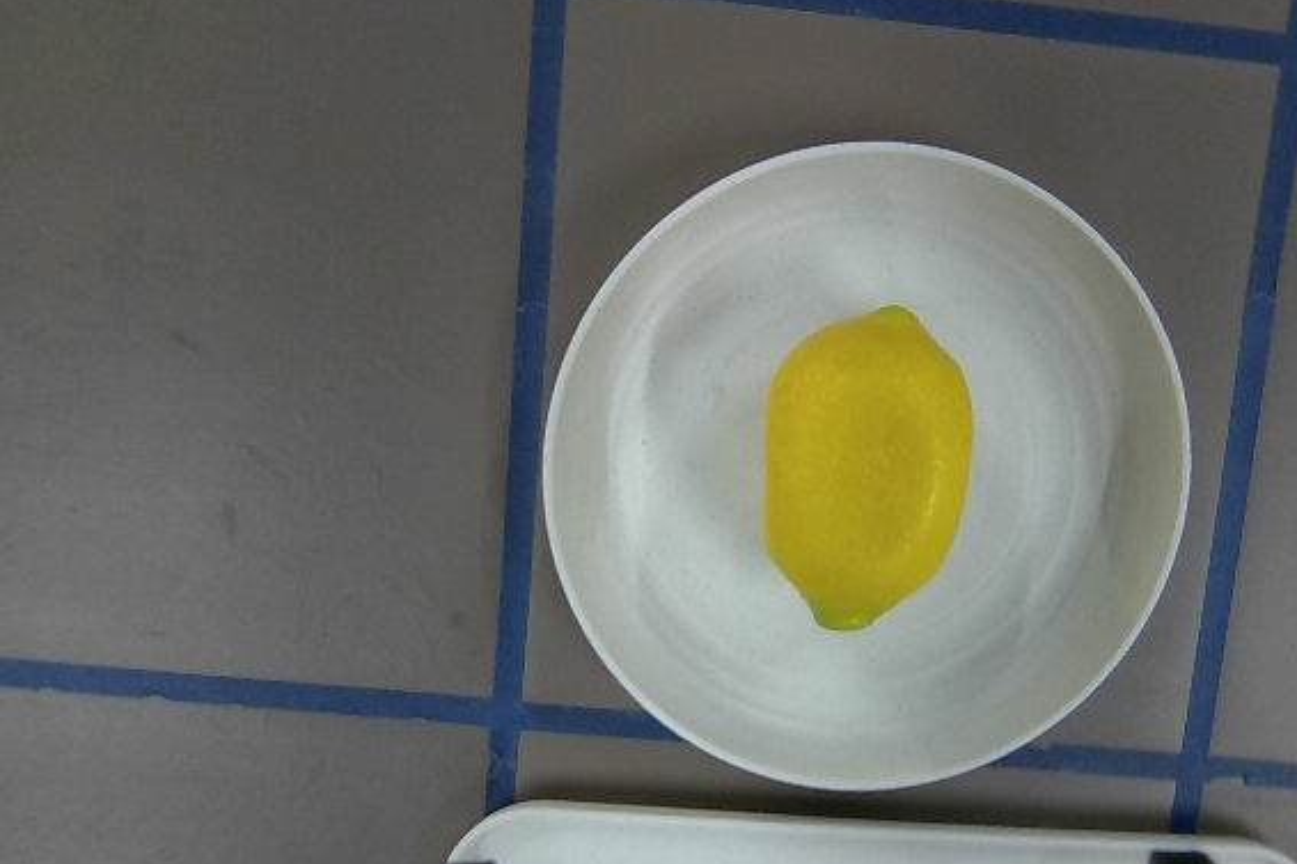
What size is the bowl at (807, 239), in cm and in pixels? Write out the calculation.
Actual size ≈ 19.8 cm
Edge pixels: (635, 697), (1098, 233)
Size in the image = √((1098 - 635)² + (697 - 233)²) = 655 px
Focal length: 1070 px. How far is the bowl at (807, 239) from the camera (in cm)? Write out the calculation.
Distance from the camera = focal length × actual size / size in the image = 1070 × 19.8 / 655 = 32.3 cm
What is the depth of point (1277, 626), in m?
0.364
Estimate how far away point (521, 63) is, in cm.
32.8
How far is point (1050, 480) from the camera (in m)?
0.348
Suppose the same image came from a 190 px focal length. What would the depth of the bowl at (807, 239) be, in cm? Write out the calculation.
Distance from the camera = focal length × actual size / size in the image = 190 × 19.8 / 655 = 5.7 cm
